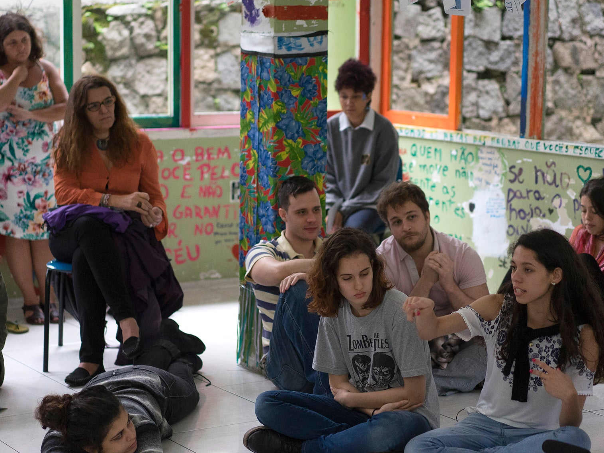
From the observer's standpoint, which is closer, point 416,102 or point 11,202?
point 11,202

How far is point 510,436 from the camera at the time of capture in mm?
3018

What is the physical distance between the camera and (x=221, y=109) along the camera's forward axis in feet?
20.1

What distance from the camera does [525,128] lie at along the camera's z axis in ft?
17.6

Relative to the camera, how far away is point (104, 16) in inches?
225

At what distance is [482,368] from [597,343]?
107cm

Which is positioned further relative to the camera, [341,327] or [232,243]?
[232,243]

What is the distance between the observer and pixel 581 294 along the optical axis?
295 cm

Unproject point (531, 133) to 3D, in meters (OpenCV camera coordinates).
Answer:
(1.25, -0.51, 5.37)

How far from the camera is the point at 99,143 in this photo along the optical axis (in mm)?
4304

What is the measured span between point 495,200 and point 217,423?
2548 mm

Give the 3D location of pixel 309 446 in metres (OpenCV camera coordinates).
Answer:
(0.02, 0.71, 3.20)

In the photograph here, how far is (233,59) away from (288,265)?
2.73 metres

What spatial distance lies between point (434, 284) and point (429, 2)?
9.07 ft

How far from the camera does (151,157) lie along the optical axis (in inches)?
175

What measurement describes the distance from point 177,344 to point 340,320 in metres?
1.16

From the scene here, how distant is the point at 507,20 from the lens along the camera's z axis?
5617 mm

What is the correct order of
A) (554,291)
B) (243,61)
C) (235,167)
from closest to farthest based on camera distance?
(554,291)
(243,61)
(235,167)

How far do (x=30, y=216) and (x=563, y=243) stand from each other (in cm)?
309

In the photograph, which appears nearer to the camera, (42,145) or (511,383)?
(511,383)

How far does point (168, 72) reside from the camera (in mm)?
5937

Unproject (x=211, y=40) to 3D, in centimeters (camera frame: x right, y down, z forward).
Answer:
(-56, -114, 604)

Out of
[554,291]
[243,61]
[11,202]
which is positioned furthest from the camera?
[11,202]
